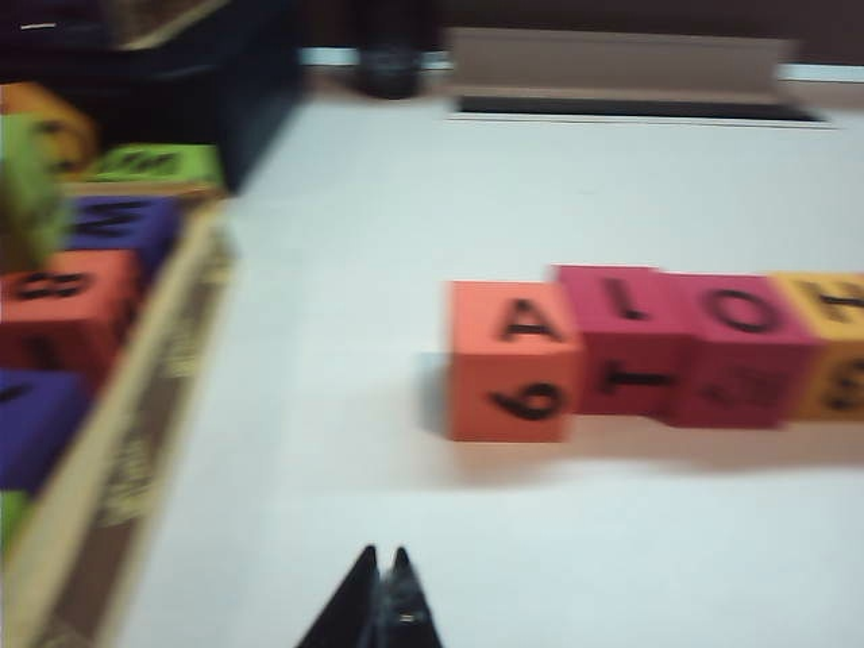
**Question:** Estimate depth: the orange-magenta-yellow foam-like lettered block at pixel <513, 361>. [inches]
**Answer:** 9.5 in

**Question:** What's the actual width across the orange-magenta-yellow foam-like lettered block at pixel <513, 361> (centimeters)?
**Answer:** 5.3 cm

